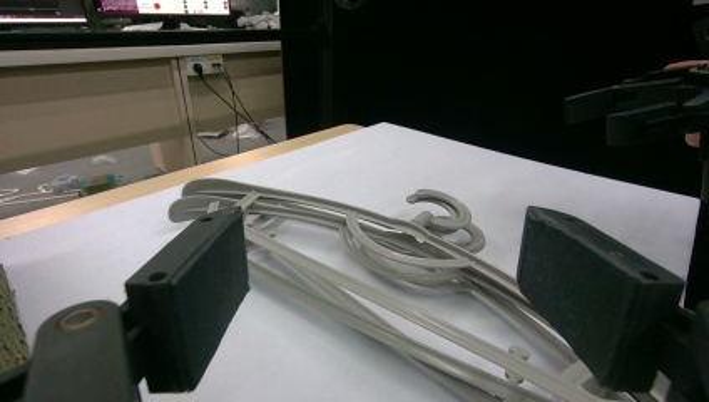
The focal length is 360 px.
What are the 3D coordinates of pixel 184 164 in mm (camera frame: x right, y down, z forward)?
(-825, -174, 1756)

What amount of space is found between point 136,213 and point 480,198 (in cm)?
41.1

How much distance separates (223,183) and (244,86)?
57.68 inches

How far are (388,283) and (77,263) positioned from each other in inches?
11.07

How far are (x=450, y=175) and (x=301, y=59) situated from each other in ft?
3.313

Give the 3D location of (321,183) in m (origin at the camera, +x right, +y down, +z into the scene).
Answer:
(-0.044, -0.024, 0.490)

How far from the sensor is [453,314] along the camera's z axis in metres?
0.284

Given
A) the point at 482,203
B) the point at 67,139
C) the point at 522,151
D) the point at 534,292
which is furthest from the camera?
the point at 67,139

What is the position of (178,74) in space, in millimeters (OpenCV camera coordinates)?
(-720, -515, 1471)

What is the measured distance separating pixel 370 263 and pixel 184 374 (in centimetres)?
25.7

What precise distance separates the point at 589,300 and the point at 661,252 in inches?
15.21

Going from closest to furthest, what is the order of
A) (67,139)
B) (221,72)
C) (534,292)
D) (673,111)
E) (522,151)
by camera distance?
(534,292)
(673,111)
(522,151)
(67,139)
(221,72)

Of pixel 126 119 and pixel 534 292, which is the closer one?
pixel 534 292

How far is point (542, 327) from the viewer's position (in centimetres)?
25.6

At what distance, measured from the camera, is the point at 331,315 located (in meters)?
0.272

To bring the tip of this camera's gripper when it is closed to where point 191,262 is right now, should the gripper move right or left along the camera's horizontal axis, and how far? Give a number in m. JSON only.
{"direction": "left", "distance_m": 0.042}

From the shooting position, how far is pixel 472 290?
0.975ft

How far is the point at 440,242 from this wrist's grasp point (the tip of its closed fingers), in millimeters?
213

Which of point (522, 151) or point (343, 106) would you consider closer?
point (522, 151)

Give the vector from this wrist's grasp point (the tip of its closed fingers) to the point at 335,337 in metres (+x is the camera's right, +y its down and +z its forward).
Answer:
(-0.024, 0.091, 0.147)

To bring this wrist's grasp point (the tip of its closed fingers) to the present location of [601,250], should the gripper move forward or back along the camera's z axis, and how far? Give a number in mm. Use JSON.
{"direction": "back", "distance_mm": 36}

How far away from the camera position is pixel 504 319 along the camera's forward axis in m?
0.280

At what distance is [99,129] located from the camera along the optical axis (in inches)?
54.44

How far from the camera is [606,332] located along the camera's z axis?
75 mm

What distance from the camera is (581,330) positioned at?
8.2 cm

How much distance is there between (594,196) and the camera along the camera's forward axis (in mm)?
473
